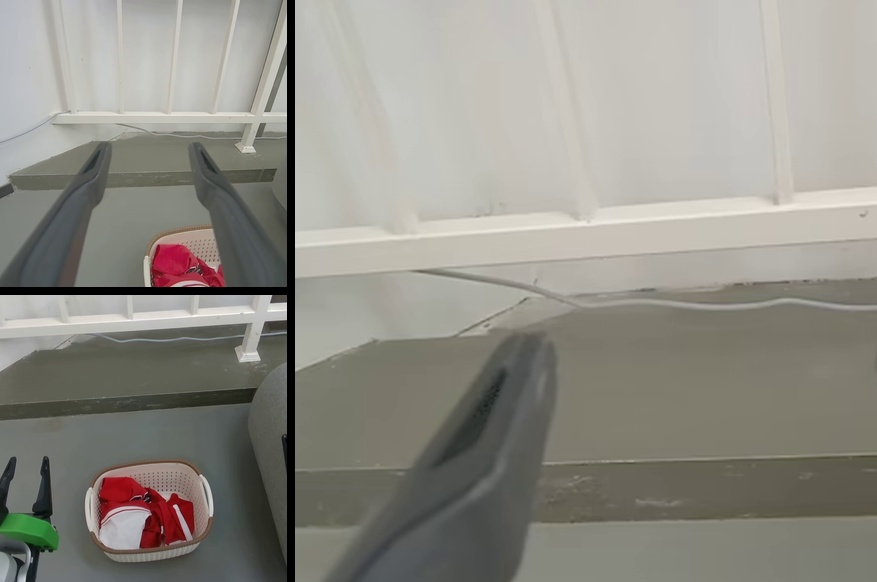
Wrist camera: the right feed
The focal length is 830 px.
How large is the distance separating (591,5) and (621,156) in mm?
184

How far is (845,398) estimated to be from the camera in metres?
0.780

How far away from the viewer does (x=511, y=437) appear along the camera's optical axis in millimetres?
92

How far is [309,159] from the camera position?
0.977 m

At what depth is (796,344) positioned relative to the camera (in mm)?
876

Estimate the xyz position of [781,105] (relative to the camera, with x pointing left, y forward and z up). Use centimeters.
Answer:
(-17.6, 72.1, 16.5)

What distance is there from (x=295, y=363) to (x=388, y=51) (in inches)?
15.35

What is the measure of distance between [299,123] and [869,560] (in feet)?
2.453

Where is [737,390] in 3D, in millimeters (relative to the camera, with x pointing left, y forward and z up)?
(-156, 826, -102)

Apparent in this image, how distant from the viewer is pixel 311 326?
1.044 m

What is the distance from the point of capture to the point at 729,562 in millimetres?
724

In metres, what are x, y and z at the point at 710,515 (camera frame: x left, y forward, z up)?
(-0.119, 0.769, -0.212)

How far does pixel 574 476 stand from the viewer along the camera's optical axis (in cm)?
78.1

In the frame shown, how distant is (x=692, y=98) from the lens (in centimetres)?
98.6

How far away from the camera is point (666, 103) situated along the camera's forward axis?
99.5cm

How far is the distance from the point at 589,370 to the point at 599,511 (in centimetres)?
17.2
